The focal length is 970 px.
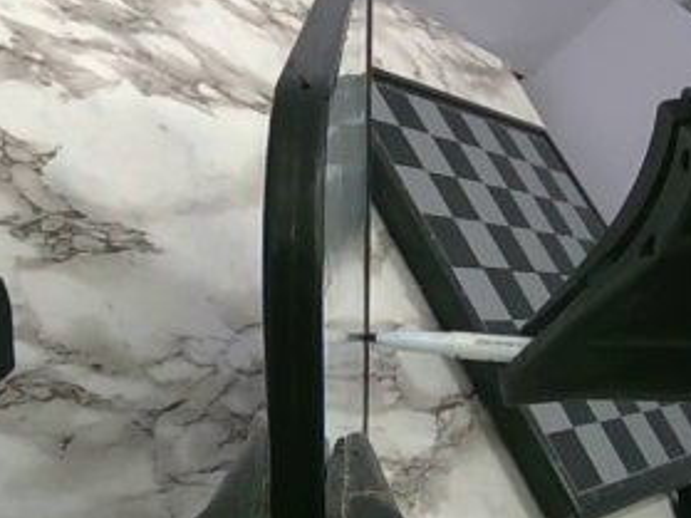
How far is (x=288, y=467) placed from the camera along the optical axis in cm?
10.4

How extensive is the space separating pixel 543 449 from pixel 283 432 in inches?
16.39

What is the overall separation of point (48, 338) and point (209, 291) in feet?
0.302

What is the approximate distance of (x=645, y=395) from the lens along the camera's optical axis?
0.362 m

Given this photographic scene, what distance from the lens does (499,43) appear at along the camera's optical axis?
3.102ft

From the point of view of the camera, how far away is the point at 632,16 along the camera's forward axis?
947 mm

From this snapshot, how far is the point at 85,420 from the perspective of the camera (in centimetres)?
32.2

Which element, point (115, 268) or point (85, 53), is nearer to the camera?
point (115, 268)

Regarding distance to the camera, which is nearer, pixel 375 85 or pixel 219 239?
pixel 219 239

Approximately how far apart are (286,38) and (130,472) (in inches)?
14.62

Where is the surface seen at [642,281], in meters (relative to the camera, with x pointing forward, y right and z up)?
(0.343, 0.105, -0.008)

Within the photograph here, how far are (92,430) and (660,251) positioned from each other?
20.3 centimetres

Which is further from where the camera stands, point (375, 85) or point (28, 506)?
point (375, 85)

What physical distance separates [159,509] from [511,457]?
0.241 m

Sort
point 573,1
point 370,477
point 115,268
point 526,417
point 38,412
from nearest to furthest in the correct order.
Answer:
point 370,477 → point 38,412 → point 115,268 → point 526,417 → point 573,1

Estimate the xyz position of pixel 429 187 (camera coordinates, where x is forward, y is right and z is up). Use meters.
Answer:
(0.590, 0.051, 0.042)

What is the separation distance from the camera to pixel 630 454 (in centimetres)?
56.6

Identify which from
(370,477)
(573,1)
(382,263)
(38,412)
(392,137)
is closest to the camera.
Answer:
(370,477)

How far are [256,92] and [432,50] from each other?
1.025ft

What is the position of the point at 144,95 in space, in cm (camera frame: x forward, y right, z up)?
(46.9, -9.5, 7.7)

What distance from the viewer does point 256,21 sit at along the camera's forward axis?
0.610 m

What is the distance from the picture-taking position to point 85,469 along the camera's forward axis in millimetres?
310

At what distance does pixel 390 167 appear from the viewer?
56.8 cm
